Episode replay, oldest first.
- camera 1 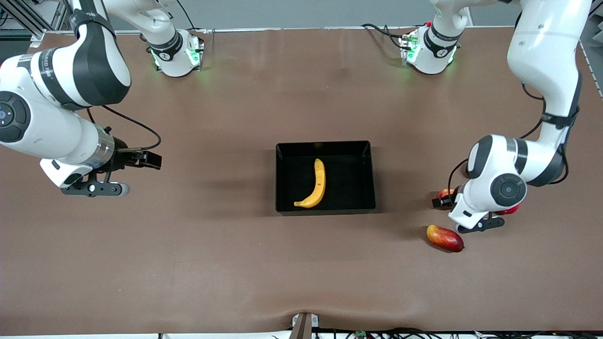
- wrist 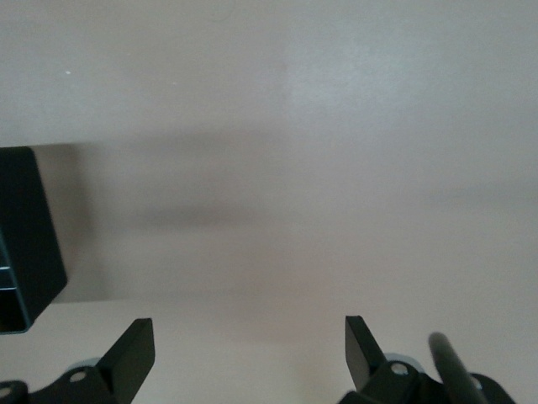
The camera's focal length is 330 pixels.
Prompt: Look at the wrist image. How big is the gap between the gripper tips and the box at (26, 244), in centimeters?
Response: 39.0 centimeters

